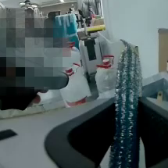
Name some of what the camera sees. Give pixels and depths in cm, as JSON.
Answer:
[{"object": "scrubber", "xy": [127, 72], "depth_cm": 10.1}]

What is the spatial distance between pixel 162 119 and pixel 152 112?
0.01 meters

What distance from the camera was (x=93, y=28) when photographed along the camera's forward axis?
220.8 centimetres

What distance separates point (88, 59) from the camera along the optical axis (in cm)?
143.2

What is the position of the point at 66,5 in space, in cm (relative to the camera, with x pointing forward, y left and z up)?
(520.6, 111.1, 369.1)

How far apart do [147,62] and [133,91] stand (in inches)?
38.42

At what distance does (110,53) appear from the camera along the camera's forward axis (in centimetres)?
127.7

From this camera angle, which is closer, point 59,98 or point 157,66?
point 157,66

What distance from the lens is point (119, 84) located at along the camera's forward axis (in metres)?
0.10

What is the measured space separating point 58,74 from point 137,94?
134 mm

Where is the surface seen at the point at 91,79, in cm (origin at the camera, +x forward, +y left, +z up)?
(156.6, -9.6, 5.8)

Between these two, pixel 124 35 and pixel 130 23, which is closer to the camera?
pixel 130 23

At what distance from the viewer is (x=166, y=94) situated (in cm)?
51.8

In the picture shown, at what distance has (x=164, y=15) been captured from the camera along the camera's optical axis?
0.50m

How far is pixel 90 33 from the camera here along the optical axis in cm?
221.3

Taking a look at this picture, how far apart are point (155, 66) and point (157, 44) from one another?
20.3 centimetres

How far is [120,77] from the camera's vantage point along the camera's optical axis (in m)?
0.10

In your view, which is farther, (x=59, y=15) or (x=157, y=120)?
(x=59, y=15)
